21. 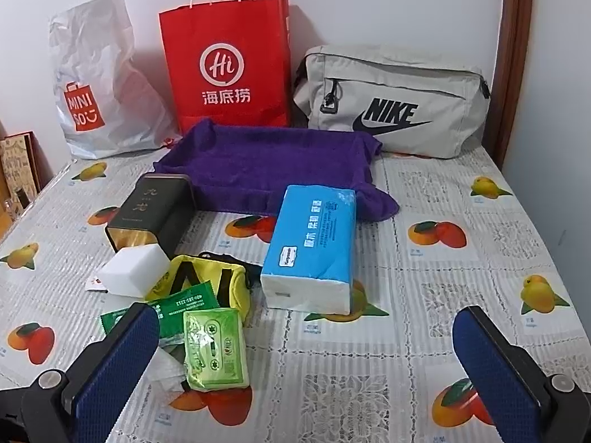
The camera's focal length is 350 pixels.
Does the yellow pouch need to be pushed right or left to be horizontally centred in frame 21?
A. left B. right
B. right
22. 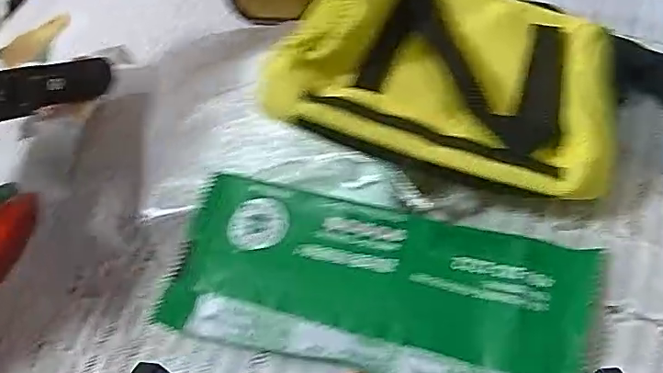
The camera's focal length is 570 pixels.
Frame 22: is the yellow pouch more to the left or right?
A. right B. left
A. right
